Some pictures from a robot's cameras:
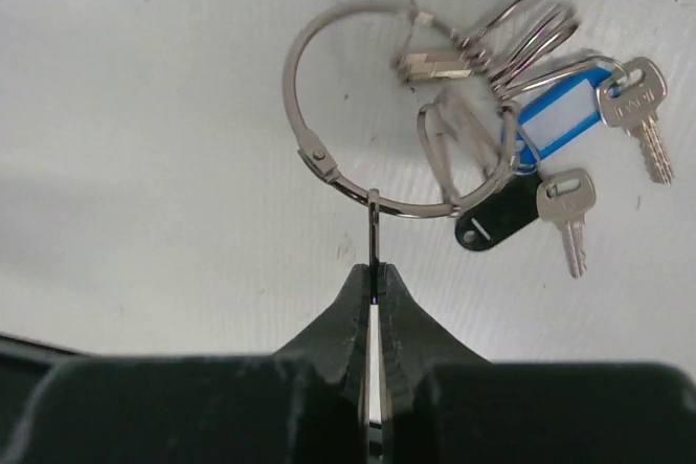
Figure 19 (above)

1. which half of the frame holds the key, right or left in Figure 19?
Right.
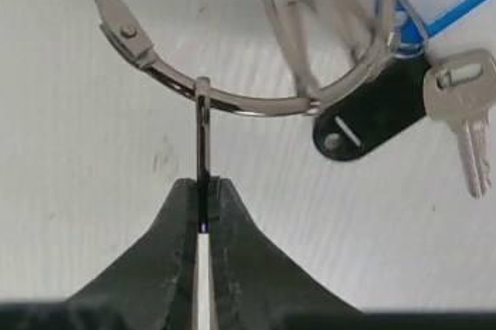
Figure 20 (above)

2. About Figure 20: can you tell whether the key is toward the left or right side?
Right.
